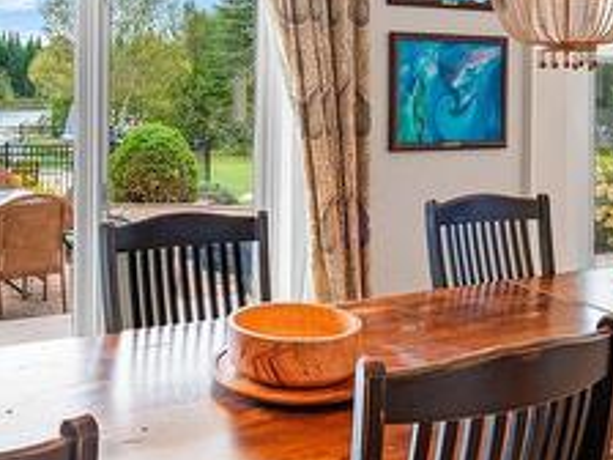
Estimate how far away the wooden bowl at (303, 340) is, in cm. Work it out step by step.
Endpoints: (228, 343), (360, 343)
Actual span ≈ 25.3 cm
Apparent span = 360 - 228 = 132 px
Focal length ≈ 880 px
Depth = focal length · actual span / apparent span = 880 · 25.3 / 132 = 168.7 cm
